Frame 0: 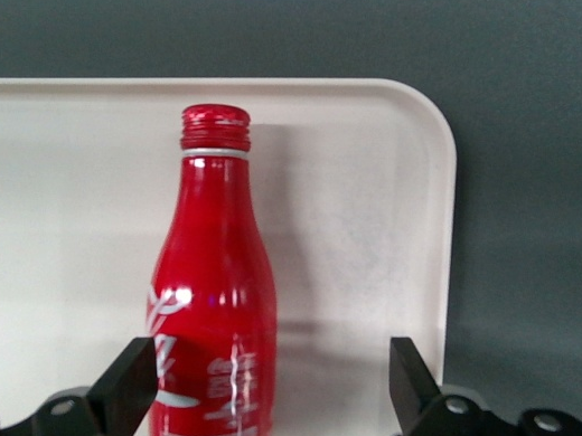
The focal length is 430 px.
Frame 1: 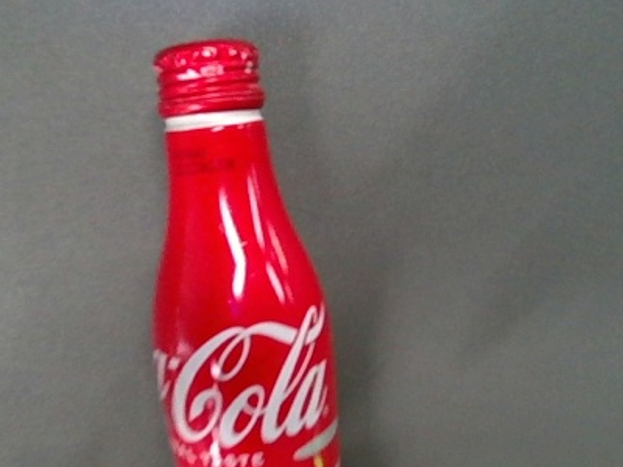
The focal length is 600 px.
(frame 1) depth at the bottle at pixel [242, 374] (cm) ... 14
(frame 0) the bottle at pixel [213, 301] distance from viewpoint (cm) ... 16
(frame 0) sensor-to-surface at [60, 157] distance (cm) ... 23
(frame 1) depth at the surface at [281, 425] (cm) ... 14
